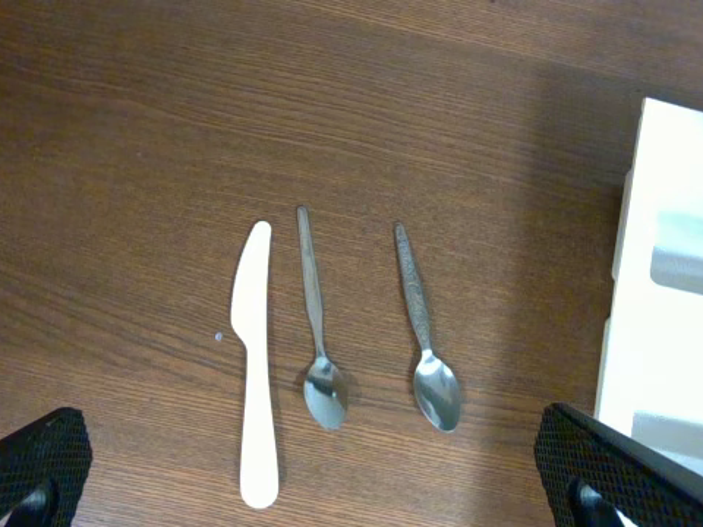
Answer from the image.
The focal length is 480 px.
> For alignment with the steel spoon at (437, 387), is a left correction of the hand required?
no
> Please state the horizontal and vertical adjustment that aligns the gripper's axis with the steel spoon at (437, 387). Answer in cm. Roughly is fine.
right 8cm, down 13cm
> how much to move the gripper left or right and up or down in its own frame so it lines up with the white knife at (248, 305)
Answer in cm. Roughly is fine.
left 4cm, down 8cm
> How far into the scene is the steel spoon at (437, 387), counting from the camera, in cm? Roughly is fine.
30cm
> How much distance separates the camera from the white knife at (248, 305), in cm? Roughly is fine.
30cm
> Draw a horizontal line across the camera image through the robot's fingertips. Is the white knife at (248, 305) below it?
no
